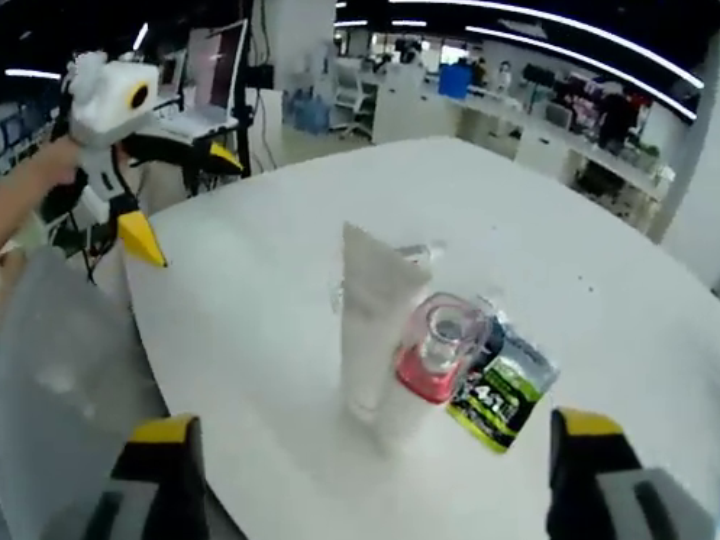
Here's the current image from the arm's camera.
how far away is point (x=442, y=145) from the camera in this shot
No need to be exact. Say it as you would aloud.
Ninety-seven centimetres
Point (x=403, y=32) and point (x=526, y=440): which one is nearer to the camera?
Point (x=526, y=440)
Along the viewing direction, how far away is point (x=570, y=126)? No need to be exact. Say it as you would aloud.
Two hundred sixty-five centimetres
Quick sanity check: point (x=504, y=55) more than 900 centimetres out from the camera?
No
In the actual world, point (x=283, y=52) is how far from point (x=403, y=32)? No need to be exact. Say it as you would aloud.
Two hundred twenty-five centimetres
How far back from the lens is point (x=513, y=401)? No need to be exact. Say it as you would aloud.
Twenty-seven centimetres
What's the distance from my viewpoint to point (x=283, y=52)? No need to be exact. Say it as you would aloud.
Three hundred forty-seven centimetres
